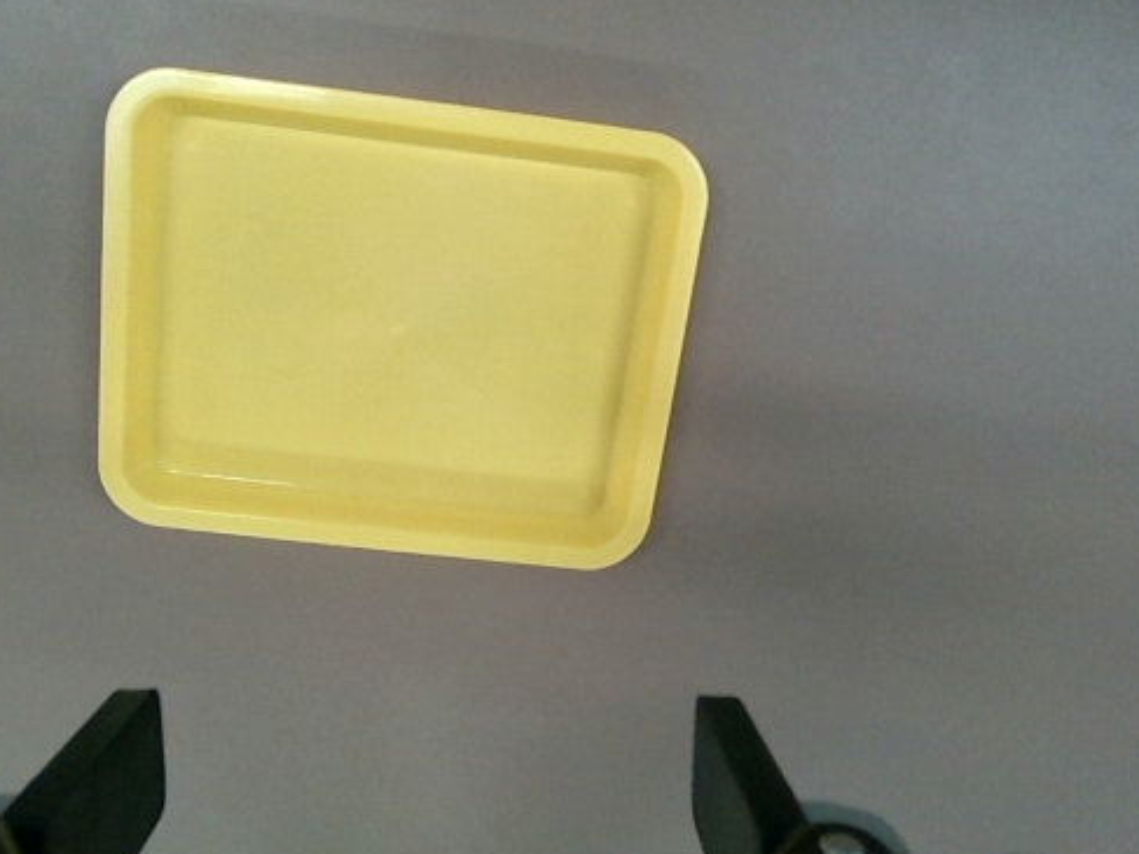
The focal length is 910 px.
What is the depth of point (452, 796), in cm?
62.9
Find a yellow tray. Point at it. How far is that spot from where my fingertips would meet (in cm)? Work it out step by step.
Where the fingertips would meet: pixel (439, 717), depth ≈ 16.4 cm
Yellow tray: pixel (120, 314), depth ≈ 51.7 cm
Ahead = object depth - fingertip depth = 51.7 - 16.4 = 35.3 cm
Right of the fingertips ≈ -20.6 cm
Down from the fingertips ≈ -10.1 cm
Total distance = √(ahead² + right² + down²) = √(35.3² + (-20.6)² + (-10.1)²) = 42.1 cm
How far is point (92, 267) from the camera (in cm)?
53.2
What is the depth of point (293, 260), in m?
0.536
